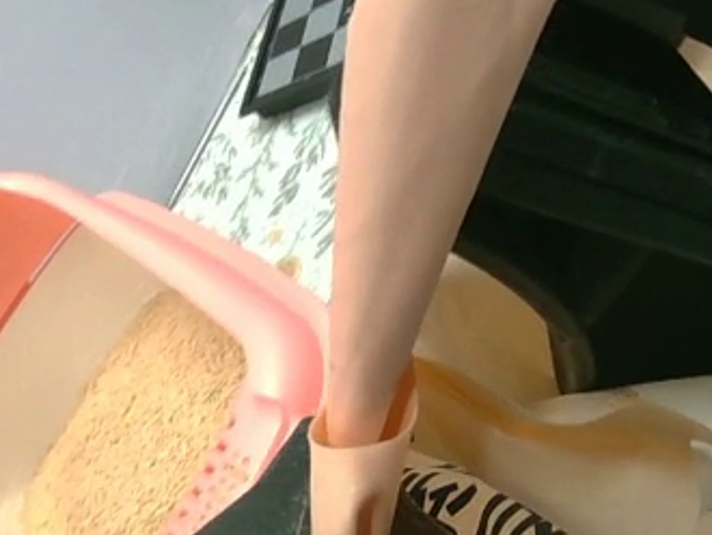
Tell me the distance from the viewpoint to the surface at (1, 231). 22.4 in or so.
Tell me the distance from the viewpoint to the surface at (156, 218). 20.4 in or so.
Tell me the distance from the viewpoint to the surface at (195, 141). 30.3 in or so.
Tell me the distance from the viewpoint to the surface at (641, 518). 5.0 in or so.
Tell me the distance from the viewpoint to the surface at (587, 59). 3.8 in or so.
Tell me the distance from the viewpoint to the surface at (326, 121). 25.0 in or so.
